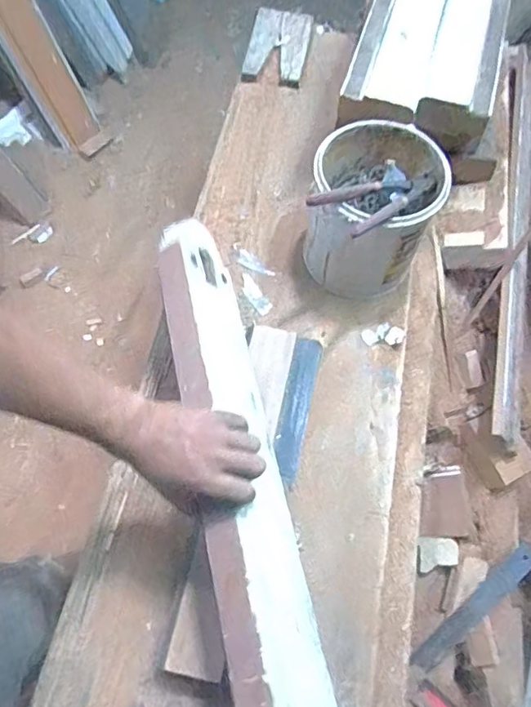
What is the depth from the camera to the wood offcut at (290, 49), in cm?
106.9
